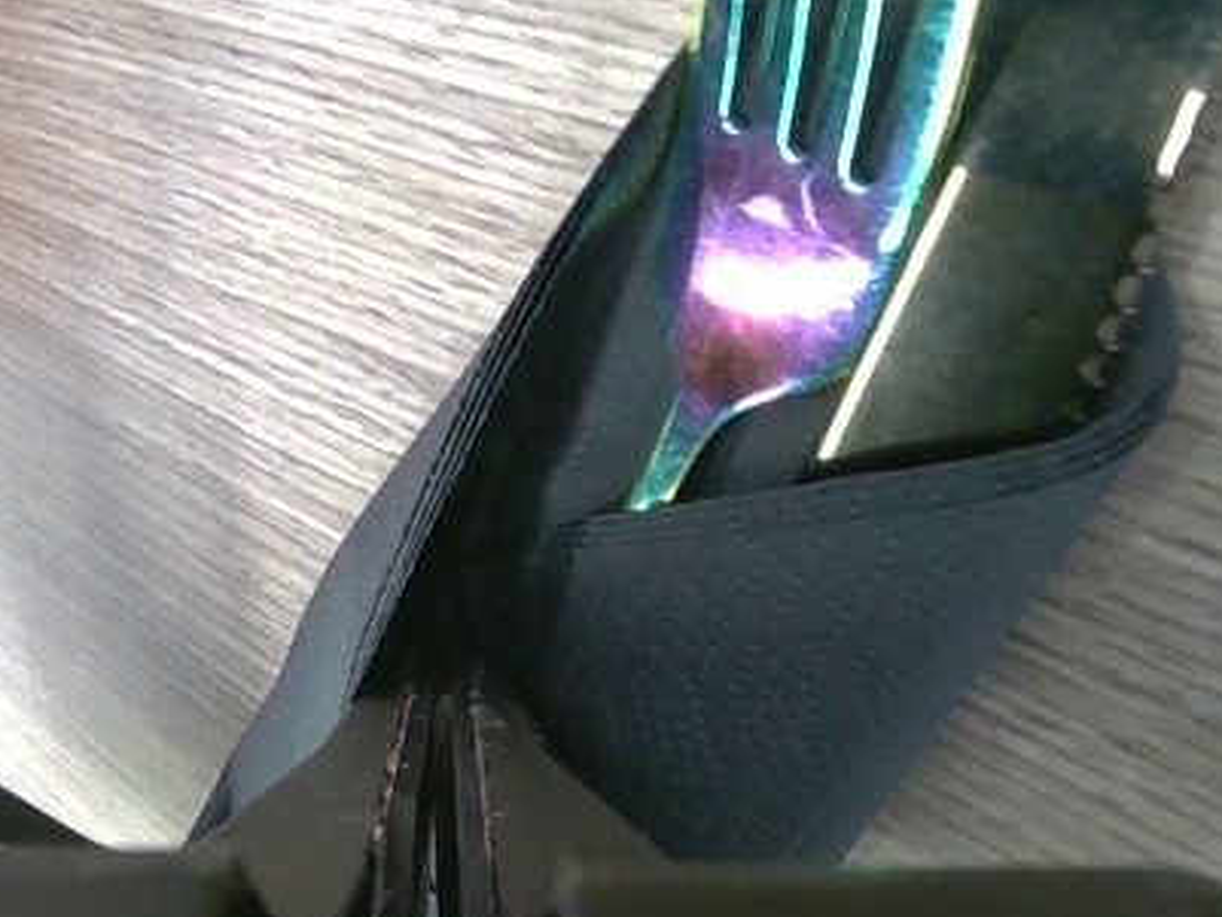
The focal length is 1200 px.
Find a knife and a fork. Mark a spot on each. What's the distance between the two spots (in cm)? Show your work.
Knife: pixel (991, 351), depth ≈ 9.3 cm
Fork: pixel (781, 242), depth ≈ 10.2 cm
Difference across the image ≈ 1.8 cm
Depth difference = 10.2 - 9.3 = 0.9 cm
Total distance = sqrt(difference across the image^2 + depth difference^2) = sqrt(1.8^2 + 0.9^2) = 2.0 cm
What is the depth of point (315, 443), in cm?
15.9
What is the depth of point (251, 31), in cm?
14.1
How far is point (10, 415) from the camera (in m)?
0.213
